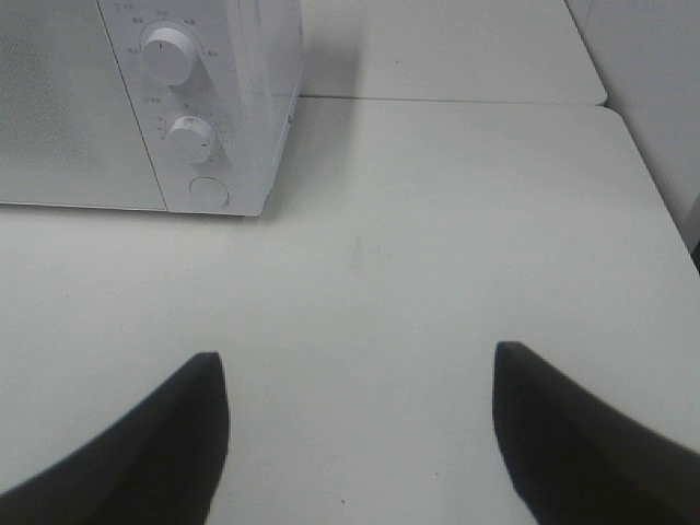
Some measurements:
Q1. Which of pixel (x=511, y=497) and pixel (x=231, y=368) is at the greater distance from the camera?
A1. pixel (x=231, y=368)

Q2. Which of pixel (x=162, y=510) and the microwave @ (x=143, y=97) is at the greater distance from the camera?
A2. the microwave @ (x=143, y=97)

Q3. Which of pixel (x=486, y=53) and pixel (x=492, y=260) is at the greater distance from the camera?
A3. pixel (x=486, y=53)

Q4. Which of pixel (x=469, y=359) and pixel (x=618, y=20) is at the greater distance from the camera?
A4. pixel (x=618, y=20)

Q5. how far is the microwave @ (x=143, y=97) from pixel (x=231, y=368) in real life
I need it in centimetres.
A5. 22.7 centimeters

